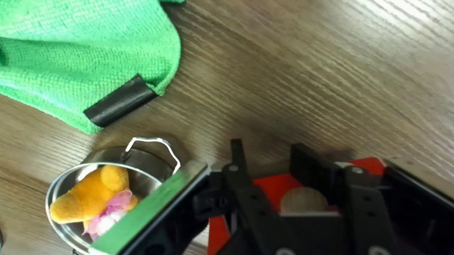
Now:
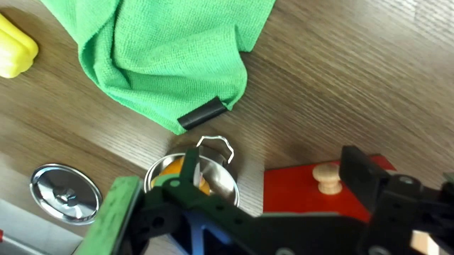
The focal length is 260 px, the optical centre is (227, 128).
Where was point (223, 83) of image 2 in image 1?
[147, 54]
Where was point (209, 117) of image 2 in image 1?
[131, 106]
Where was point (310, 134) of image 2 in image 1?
[275, 126]
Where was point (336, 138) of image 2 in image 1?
[310, 130]
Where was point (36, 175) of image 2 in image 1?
out of view
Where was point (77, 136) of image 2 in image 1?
out of view
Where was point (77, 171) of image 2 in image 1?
out of view
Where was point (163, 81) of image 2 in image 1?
[56, 53]
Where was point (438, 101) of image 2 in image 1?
[442, 74]
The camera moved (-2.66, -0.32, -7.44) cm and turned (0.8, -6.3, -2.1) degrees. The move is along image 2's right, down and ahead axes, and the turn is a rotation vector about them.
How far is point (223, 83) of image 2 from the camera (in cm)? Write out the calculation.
In image 1: (147, 54)
Lens distortion: small
Corrected for the turn = (147, 54) rotated by (-0.8, 6.3, 2.1) degrees = (180, 58)
Disparity in x = 180 - 223 = -43 px
Pixels from centre = 180 - 227 = -47 px
Depth = (focal length · move right - pixels from centre · move ahead) / disparity = (260 · (-2.66) - (-47) · (-7.44)) / (-43) = (-691.6 - 349.68) / (-43) = -1041.28 / (-43) = 24.2 cm
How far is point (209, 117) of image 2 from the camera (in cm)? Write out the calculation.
In image 1: (131, 106)
Lens distortion: small
Corrected for the turn = (131, 106) rotated by (-0.8, 6.3, 2.1) degrees = (163, 107)
Disparity in x = 163 - 209 = -46 px
Pixels from centre = 163 - 227 = -64 px
Depth = (focal length · move right - pixels from centre · move ahead) / disparity = (260 · (-2.66) - (-64) · (-7.44)) / (-46) = (-691.6 - 476.16) / (-46) = -1167.76 / (-46) = 25.4 cm
